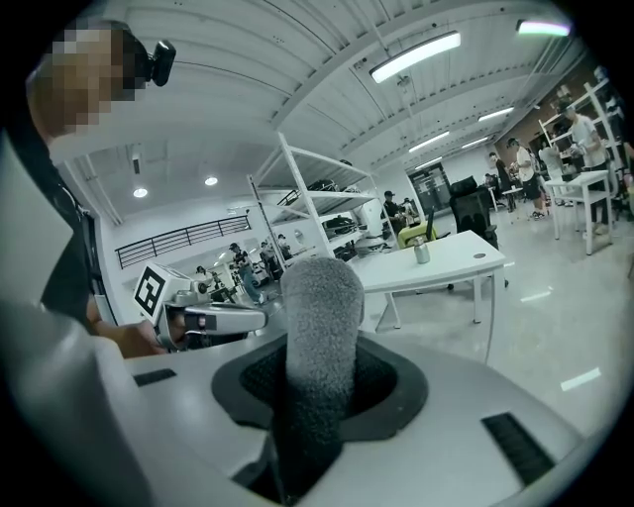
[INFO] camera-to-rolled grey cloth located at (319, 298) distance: 7 cm
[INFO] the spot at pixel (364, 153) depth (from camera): 373 cm
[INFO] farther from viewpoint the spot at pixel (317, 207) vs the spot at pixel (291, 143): The spot at pixel (291, 143)
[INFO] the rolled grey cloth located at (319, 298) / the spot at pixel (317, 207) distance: 170 cm
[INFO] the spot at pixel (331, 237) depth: 167 cm
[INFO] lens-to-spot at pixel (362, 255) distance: 211 cm
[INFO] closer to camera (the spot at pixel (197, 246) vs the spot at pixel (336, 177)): The spot at pixel (336, 177)
